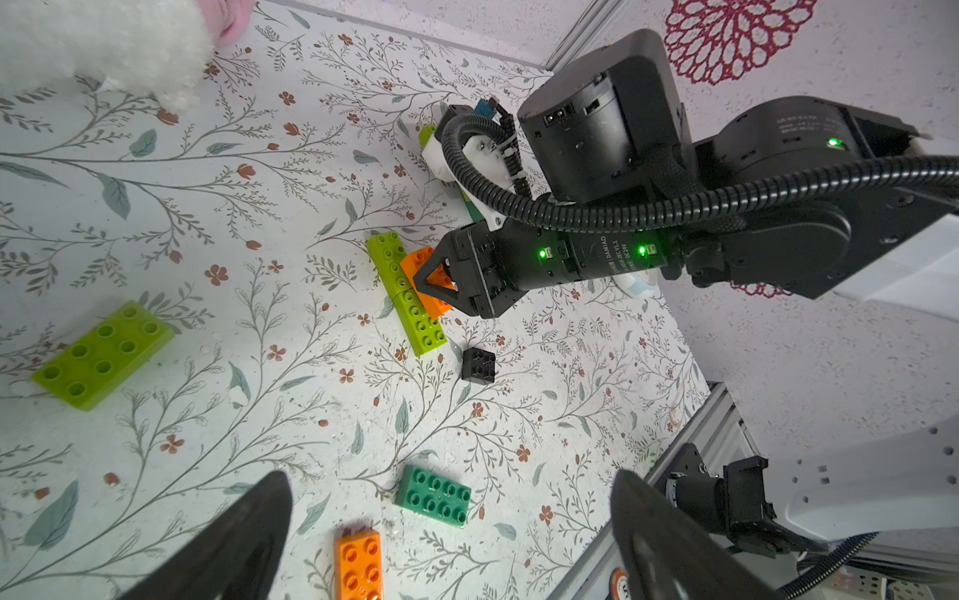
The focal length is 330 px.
If a detector's box for the orange lego brick at pixel [357, 571] landed squarely on the lime green lego brick at pixel [95, 365], is the box displaced to the right or left of where it belongs?
Options: right | left
left
If you had to nudge the orange lego brick at pixel [357, 571] out of the gripper's reach, which direction, left or right, in the camera frame would you nudge it?
Options: left | right
left
